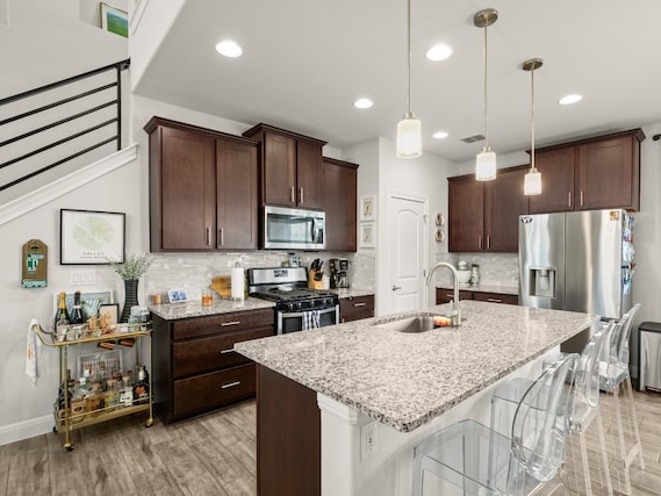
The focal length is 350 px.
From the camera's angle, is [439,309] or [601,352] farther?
[439,309]

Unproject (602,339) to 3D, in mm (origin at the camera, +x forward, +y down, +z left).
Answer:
(1826, 479, -1422)

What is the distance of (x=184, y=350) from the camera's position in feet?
8.94

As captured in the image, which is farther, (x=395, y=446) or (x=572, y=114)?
(x=572, y=114)

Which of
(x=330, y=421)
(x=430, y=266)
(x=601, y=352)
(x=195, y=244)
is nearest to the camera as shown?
(x=330, y=421)

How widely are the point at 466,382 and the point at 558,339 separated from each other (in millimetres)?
897

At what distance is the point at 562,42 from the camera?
2215 millimetres

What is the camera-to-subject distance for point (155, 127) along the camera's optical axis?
300cm

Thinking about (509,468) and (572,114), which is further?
(572,114)

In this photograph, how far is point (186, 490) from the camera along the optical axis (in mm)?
2034

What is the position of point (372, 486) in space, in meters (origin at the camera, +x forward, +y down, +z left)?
(1.25, 0.84, -0.15)

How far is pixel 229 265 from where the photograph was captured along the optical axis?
3663 millimetres

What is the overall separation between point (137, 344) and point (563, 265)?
13.8 ft

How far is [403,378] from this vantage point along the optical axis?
1.20 metres

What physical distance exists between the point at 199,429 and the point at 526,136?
445 cm

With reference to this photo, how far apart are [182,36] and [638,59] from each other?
10.0ft

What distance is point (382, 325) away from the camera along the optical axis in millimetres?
2110

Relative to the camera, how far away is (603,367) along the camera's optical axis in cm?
221

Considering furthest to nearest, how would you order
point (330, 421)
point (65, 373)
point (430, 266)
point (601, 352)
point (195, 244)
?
point (430, 266)
point (195, 244)
point (65, 373)
point (601, 352)
point (330, 421)

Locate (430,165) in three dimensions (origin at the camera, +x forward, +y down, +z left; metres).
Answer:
(4.89, -1.15, -1.39)

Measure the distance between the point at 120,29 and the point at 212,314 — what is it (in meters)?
3.25

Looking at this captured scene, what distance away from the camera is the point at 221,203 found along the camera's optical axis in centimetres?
329

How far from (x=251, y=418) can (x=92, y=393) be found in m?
1.19
